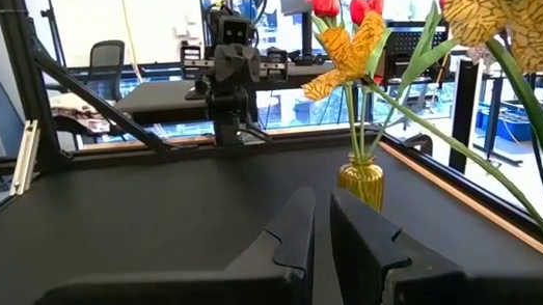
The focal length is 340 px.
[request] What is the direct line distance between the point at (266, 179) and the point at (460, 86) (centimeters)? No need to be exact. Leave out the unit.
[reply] 211
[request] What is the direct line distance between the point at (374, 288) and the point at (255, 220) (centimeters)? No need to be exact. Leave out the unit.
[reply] 42
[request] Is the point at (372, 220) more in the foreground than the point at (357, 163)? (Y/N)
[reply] Y
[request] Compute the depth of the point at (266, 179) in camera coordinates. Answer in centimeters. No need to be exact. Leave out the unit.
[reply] 61
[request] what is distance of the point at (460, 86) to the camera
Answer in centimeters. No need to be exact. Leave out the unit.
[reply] 220
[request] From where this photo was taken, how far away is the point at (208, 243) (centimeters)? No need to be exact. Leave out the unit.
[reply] 43
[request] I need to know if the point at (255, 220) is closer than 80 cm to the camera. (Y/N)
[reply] Y
